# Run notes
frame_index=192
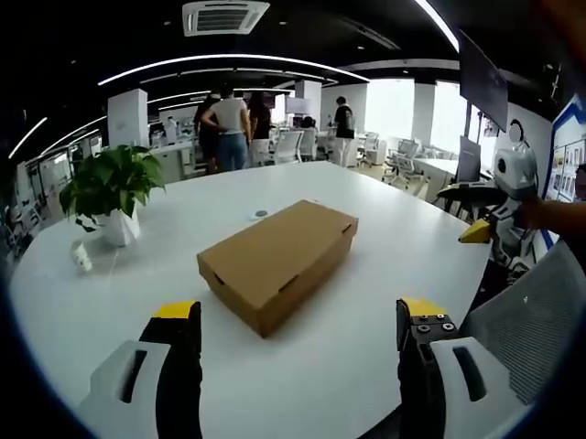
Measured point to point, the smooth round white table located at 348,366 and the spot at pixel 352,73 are 6248 mm apart.
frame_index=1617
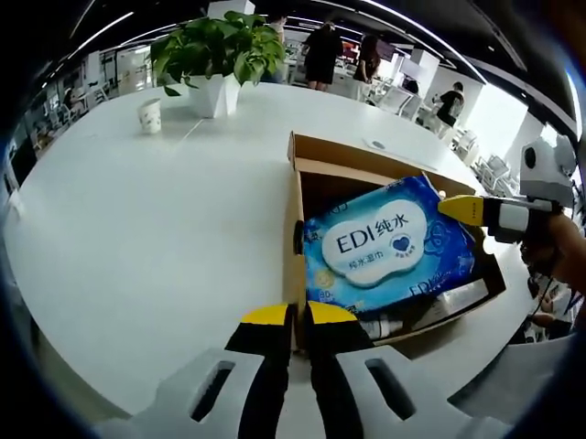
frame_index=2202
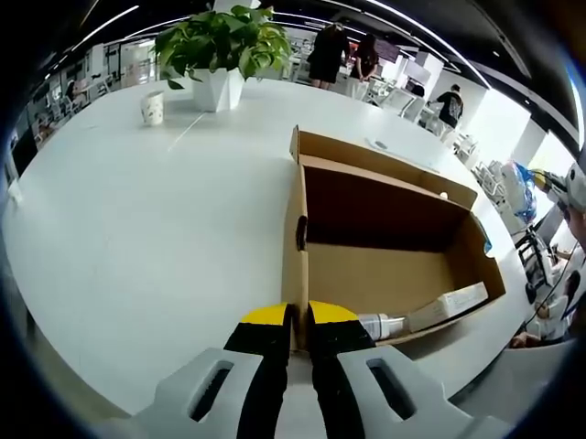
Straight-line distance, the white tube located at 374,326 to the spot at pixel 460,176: 799 mm.
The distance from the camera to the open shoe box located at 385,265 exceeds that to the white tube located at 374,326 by 81 mm.
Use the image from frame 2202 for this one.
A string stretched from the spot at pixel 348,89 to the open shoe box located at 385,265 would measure 2908 mm.
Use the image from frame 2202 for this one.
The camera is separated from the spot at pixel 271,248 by 220 mm.
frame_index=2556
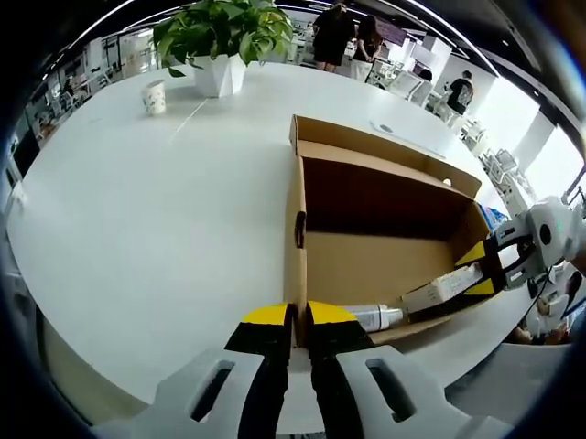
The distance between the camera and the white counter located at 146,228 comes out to 191 mm.
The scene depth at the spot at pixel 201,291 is 171 mm.
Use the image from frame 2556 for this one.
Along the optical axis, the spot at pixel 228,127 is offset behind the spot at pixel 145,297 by 187 mm.
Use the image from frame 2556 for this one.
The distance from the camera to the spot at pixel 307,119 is 284 mm.
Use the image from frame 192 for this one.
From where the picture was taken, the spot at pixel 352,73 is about 4358 mm away.
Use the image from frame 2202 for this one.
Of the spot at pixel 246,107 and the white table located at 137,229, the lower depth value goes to the white table located at 137,229.
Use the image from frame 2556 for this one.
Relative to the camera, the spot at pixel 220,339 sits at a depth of 147 mm.
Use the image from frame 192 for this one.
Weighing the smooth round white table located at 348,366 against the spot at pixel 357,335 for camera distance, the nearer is the smooth round white table located at 348,366.
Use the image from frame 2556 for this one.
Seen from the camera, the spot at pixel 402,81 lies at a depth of 1760 mm.
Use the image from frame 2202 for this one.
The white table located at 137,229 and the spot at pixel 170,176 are 105 mm apart.
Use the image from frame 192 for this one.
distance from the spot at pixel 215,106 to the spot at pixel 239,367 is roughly 2534 mm
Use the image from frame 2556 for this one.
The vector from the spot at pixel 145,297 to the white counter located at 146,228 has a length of 90 mm.
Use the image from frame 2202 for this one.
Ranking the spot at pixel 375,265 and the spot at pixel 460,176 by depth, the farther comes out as the spot at pixel 460,176.
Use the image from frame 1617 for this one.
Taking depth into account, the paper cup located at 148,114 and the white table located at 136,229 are 317 mm apart.
